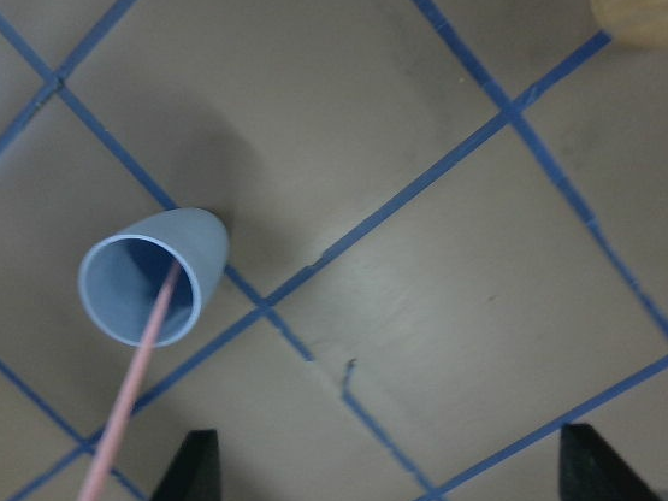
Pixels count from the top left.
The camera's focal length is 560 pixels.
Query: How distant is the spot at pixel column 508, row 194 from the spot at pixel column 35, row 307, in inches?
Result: 16.3 inches
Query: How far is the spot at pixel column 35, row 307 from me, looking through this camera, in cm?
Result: 50.1 centimetres
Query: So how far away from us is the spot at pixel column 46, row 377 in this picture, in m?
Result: 0.527 metres
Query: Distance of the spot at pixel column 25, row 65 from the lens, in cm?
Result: 42.2 centimetres
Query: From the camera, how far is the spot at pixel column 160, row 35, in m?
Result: 0.401 metres
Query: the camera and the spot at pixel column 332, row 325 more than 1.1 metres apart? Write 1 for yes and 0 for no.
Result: 0
